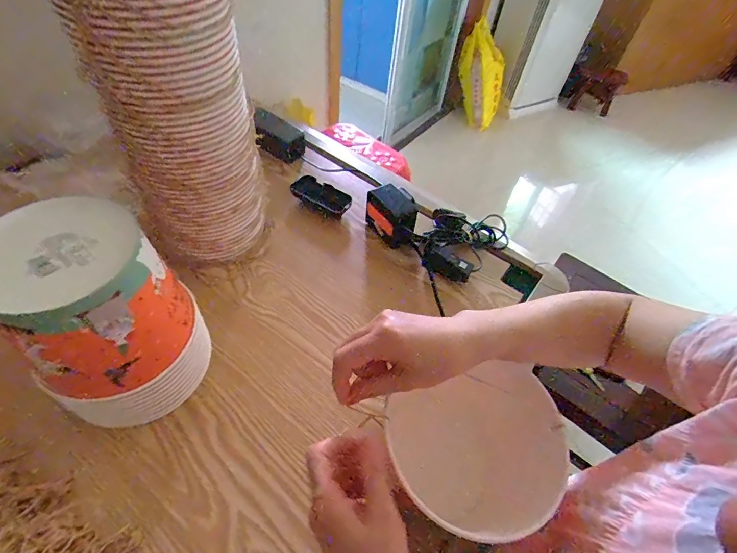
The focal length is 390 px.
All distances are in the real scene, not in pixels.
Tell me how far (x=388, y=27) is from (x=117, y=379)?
8.667 feet

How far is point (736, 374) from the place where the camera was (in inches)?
10.75

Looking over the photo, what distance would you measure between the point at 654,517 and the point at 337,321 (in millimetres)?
379

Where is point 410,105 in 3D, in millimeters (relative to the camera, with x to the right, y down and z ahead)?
(230, -946, 2149)

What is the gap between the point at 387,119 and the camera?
2.277m

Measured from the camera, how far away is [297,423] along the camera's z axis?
1.476 ft

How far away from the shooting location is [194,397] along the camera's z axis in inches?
17.90

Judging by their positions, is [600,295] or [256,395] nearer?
[600,295]

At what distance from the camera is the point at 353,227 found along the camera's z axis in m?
0.660

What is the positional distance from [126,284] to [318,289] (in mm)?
278

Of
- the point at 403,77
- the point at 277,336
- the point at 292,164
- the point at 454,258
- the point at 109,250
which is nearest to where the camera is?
the point at 109,250

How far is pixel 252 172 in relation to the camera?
55.1 cm

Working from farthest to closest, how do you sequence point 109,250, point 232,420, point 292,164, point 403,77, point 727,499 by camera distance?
point 403,77, point 292,164, point 232,420, point 109,250, point 727,499

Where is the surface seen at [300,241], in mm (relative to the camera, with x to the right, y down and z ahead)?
(-110, -57, 629)

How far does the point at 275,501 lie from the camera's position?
398 millimetres

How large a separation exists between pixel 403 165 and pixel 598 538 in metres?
0.904

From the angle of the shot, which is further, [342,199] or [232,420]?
[342,199]

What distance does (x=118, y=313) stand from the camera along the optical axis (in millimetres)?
335

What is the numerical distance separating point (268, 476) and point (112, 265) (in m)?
0.262

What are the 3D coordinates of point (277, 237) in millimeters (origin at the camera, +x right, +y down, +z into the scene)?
(-145, -62, 623)

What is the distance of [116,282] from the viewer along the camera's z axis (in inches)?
12.79

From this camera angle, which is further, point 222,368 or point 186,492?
point 222,368

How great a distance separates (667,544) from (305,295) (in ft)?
1.475
